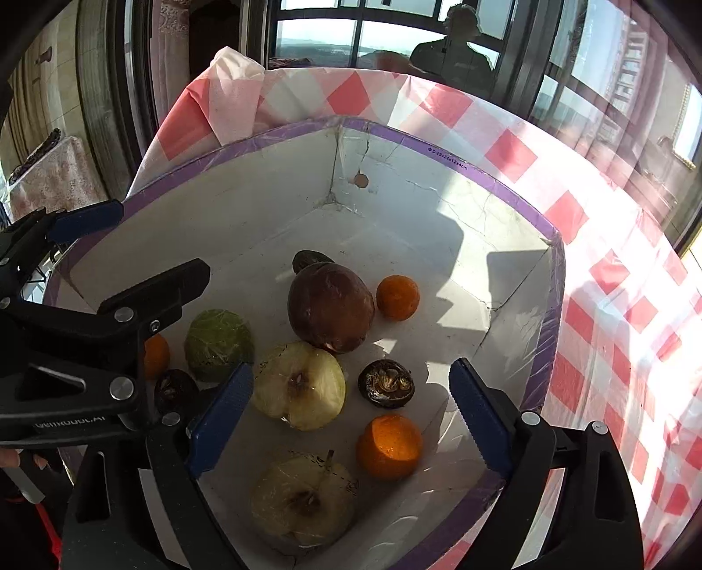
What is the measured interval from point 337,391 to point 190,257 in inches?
6.86

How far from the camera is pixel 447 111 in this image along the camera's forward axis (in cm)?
29.2

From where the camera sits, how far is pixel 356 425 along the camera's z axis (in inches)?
7.16

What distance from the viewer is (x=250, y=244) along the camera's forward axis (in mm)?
266

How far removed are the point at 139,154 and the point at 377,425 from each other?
1.065 meters

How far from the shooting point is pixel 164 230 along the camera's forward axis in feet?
0.581

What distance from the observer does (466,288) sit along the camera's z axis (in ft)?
0.878

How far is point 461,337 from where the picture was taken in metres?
0.234

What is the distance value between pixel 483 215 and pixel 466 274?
0.067 meters

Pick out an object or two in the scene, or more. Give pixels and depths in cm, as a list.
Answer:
- box (443, 158): 21.4 cm
- fruits (330, 307): 17.1 cm

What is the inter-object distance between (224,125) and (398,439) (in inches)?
10.10

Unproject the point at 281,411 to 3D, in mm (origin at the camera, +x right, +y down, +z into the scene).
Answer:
(-45, 75, 153)

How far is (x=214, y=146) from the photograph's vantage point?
179mm

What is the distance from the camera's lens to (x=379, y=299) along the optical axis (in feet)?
0.748

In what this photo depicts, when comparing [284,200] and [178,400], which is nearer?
[178,400]

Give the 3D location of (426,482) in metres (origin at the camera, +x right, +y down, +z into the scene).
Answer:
(0.038, 0.098, 0.111)

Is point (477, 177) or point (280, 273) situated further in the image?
point (280, 273)

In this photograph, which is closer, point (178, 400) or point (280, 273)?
point (178, 400)
